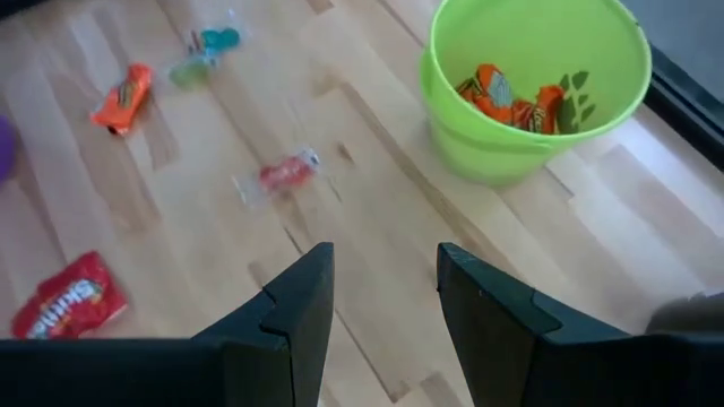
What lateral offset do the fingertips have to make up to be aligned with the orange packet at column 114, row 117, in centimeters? left 25.0 cm
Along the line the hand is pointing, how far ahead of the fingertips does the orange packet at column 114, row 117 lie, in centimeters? around 26.4 cm
